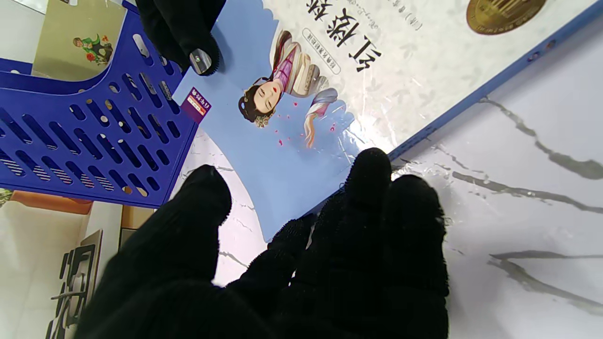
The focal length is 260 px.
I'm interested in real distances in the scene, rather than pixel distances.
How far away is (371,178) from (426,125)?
4.9 centimetres

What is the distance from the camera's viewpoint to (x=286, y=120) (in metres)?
0.172

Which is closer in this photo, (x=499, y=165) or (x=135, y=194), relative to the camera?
(x=499, y=165)

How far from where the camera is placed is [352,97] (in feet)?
0.466

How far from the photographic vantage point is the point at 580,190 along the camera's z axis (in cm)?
8.2

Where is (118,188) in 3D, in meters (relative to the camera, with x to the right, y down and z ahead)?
(-0.252, 0.015, 0.373)

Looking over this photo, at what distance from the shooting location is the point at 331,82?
0.485ft

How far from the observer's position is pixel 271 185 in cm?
18.9

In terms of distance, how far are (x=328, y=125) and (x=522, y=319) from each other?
11.9 cm

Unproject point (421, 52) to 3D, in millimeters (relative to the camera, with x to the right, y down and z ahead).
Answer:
(61, -58, 119)

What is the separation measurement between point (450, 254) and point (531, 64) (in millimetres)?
81

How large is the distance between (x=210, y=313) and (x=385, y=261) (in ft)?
0.169

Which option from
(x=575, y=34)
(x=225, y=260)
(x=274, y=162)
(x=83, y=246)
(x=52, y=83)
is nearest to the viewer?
(x=575, y=34)

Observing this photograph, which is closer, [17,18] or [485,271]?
[485,271]

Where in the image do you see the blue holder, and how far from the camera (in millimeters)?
(90, 132), 322 millimeters

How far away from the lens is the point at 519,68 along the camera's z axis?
0.100 metres

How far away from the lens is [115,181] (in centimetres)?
36.6

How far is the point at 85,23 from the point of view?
0.365 metres
